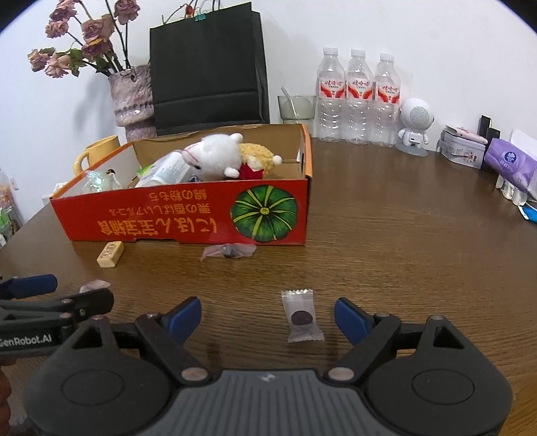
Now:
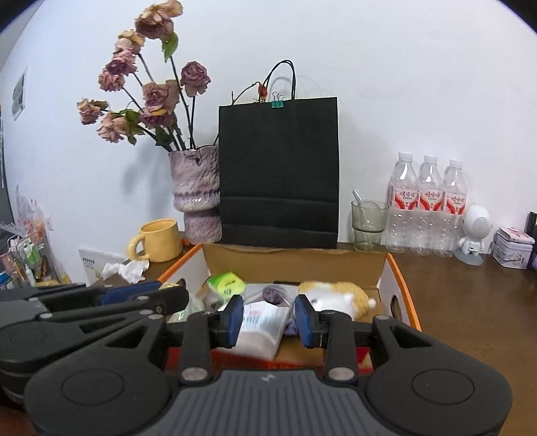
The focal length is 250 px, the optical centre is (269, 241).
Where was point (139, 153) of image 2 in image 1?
[87, 90]
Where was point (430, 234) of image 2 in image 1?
[364, 123]
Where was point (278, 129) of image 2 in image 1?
[201, 37]
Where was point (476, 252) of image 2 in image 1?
[419, 144]
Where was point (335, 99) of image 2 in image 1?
[249, 4]
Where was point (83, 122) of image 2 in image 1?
[33, 70]
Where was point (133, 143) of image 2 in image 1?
[77, 74]
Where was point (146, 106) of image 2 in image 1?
[85, 40]
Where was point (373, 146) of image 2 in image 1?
[299, 46]
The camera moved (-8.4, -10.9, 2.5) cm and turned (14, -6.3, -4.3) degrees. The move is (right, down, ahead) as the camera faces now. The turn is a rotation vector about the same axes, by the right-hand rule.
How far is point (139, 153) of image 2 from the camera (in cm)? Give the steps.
Match in image 1: (87, 90)
Lens distortion: too large to triangulate
Estimated depth ≈ 70.8 cm
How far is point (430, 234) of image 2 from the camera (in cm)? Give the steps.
Match in image 1: (364, 123)
Lens distortion: too large to triangulate
Estimated depth ≈ 48.7 cm
